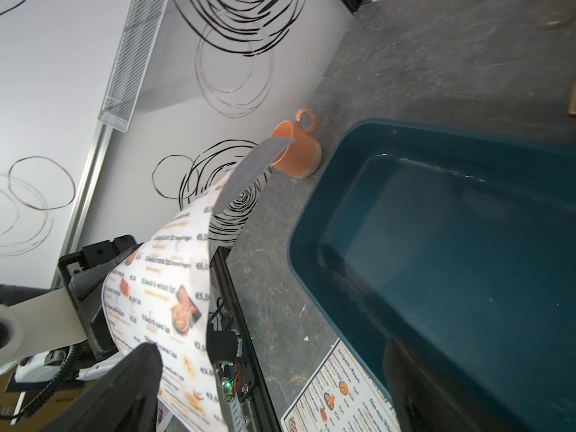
For this photo, is the spot at <504, 348> or the spot at <315, 142> closer to the camera? spot at <504, 348>
closer one? the spot at <121, 276> / the spot at <2, 165> spot at <121, 276>
Please tell me the depth of the spot at <220, 134> as seen from the camera. (Unit: inches) Leave out the unit. 24.8
Between the spot at <441, 152> and the spot at <26, 78>, which is nearer the lens? spot at <441, 152>
Based on this photo, what's the distance between the spot at <220, 134> and the spot at <121, 276>? (Unit: inches) Leave out the unit. 20.9
